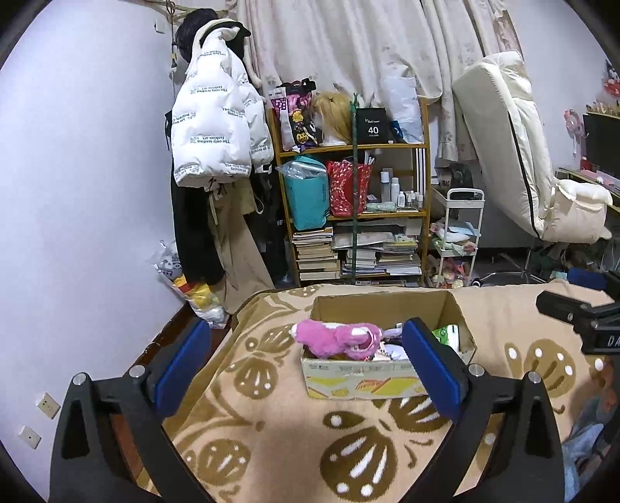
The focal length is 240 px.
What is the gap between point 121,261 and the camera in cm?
79.7

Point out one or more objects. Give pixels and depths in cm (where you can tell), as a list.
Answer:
- tan patterned blanket [271, 437]: 28.3 cm
- pink plush toy [333, 338]: 27.5 cm
- white puffer jacket [217, 131]: 66.9 cm
- cardboard box [348, 381]: 29.4 cm
- leaning mattress [515, 147]
- white trolley [461, 236]: 91.8 cm

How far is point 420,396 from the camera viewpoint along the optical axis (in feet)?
0.993

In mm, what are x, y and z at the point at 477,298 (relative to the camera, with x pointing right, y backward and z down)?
(433, -483, 116)

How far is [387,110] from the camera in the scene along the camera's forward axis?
90.6cm

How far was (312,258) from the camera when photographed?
1.193 metres

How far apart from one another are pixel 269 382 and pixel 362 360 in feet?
0.656

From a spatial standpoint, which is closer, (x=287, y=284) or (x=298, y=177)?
(x=298, y=177)

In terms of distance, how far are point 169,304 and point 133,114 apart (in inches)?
38.81

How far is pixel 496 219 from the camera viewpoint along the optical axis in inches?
46.19

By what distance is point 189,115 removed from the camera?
629 millimetres

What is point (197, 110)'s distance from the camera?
0.631 m

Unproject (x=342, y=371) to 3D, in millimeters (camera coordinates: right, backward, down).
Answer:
(47, -283, 157)

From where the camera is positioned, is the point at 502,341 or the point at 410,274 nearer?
the point at 502,341

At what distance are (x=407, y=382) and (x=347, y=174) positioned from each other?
0.888 m

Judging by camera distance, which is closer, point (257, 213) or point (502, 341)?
point (502, 341)

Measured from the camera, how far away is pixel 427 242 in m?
1.094

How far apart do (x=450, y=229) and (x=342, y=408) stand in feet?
3.114
